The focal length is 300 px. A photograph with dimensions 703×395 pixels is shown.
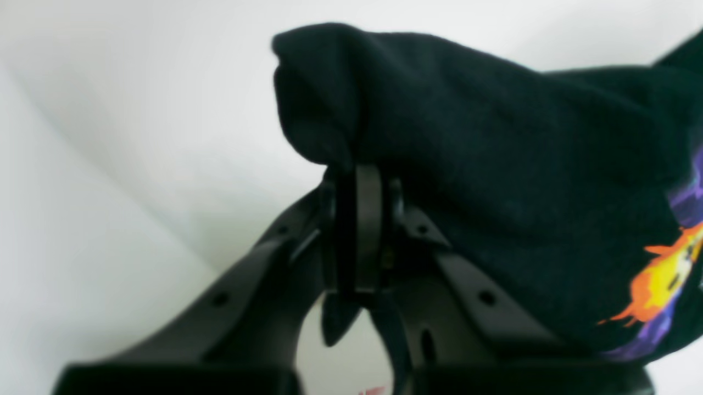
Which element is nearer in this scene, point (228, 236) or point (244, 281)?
point (244, 281)

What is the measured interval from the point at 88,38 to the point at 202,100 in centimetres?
13.7

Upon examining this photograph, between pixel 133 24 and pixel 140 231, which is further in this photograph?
pixel 140 231

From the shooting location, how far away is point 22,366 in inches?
13.79

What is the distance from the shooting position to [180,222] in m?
0.522

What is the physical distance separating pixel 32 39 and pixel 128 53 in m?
0.106

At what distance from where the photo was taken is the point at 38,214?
38.6 centimetres

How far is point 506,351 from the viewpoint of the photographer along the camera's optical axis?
0.162ft

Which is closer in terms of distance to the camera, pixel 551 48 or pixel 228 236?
pixel 551 48

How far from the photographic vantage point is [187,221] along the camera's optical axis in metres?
0.522

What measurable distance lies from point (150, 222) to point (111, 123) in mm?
170

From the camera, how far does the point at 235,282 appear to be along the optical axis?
0.066 metres

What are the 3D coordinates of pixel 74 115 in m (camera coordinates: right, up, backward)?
(-0.388, 0.117, -0.403)

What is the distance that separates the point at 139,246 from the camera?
19.09 inches

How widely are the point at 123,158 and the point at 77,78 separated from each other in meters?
0.120

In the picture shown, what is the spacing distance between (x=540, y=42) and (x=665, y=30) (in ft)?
0.565

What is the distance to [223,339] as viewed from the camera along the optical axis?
0.052 metres

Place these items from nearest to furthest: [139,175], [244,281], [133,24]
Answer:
[244,281], [133,24], [139,175]

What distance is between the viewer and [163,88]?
0.396 m

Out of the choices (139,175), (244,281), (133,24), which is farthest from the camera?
(139,175)

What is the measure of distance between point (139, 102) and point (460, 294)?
0.497 meters

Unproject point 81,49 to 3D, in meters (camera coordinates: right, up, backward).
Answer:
(-0.336, 0.184, -0.356)

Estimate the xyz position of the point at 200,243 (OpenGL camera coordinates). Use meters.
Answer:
(-0.294, -0.081, -0.556)
